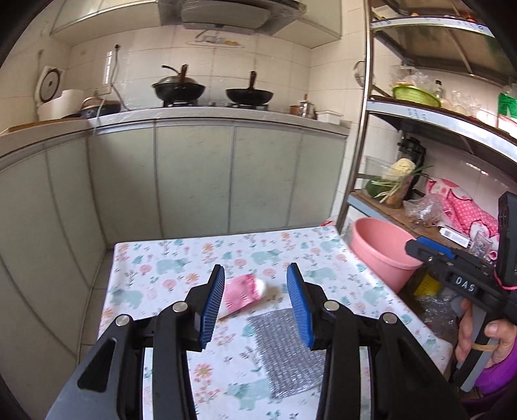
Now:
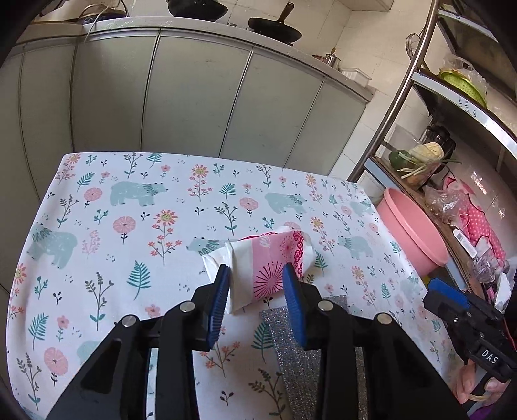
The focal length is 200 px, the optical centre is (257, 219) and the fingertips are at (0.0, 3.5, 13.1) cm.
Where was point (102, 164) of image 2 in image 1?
[146, 250]
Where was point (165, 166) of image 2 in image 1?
[186, 247]
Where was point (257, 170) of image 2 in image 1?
[245, 239]
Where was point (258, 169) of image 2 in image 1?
[245, 238]
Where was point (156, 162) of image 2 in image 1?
[181, 245]
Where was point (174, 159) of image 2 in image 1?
[191, 241]
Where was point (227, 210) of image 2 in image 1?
[227, 269]
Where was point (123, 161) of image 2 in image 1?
[159, 247]
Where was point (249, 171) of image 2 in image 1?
[239, 240]
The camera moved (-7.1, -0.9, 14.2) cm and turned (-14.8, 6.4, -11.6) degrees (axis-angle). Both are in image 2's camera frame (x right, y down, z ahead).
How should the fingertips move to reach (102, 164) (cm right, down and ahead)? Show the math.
Same point in image 1: (146, 250)
Lens distortion: too large to triangulate
Depth ≈ 18.6 cm
Right of the camera ≈ -19.3 cm
Down from the camera ≈ -6.9 cm
From the fingertips = (right, down, depth) − fingertips = (-19.3, -6.9, 18.6) − (0.0, 3.5, 13.1) = (-19.3, -10.4, 5.5) cm
Between the fingers? no
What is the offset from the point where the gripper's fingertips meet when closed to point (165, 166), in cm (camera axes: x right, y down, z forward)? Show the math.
Same point in image 1: (186, 247)
Lens distortion: too large to triangulate
Depth ≈ 22.3 cm
Right of the camera ≈ -11.5 cm
Down from the camera ≈ -6.7 cm
From the fingertips = (right, down, depth) − fingertips = (-11.5, -6.7, 22.3) − (0.0, 3.5, 13.1) = (-11.5, -10.2, 9.2) cm
Between the fingers? no
